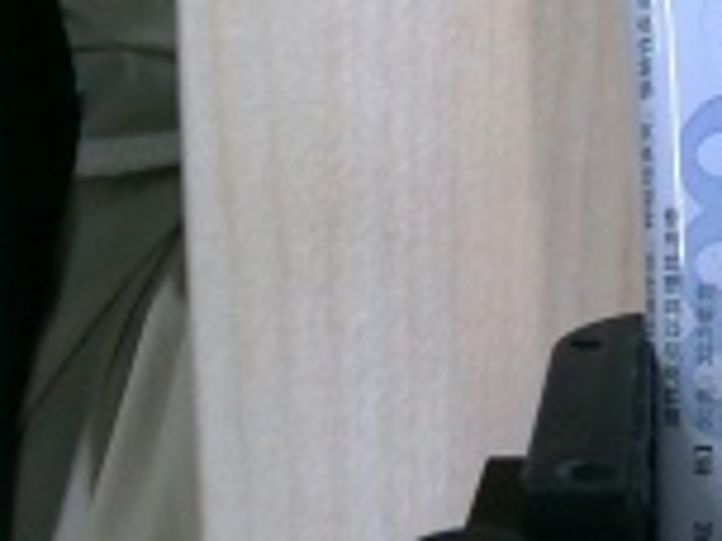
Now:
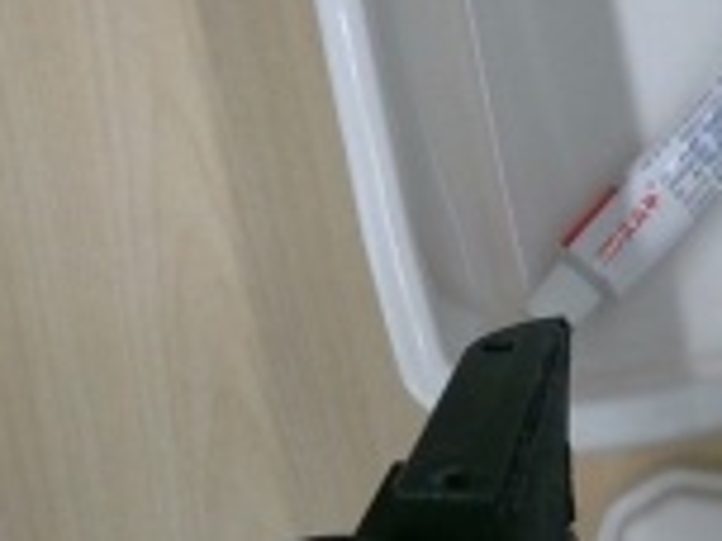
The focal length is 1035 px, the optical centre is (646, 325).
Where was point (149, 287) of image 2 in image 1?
[619, 108]
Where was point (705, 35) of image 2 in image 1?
out of view
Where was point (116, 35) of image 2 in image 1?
out of view
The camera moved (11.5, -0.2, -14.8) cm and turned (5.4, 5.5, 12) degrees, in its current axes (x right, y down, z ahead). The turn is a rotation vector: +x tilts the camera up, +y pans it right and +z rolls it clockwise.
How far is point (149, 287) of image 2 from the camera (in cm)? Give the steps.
Match in image 1: (619, 108)
Lens distortion: small
Corrected for the turn = (619, 108) rotated by (-5.4, -5.5, -12) degrees = (487, 227)
Parallax in x = 487 - 149 = 338 px
Pixels from centre = 487 - 646 = -159 px
Depth = (focal length * move right - pixels from centre * move ahead) / parallax = (1035 * 11.5 - (-159) * (-14.8)) / 338 = (11902.5 - 2353.2) / 338 = 9549.3 / 338 = 28.3 cm
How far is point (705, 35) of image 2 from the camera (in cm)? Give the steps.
Match in image 1: out of view, so can't triangulate
Depth by eye ≈ 29.2 cm
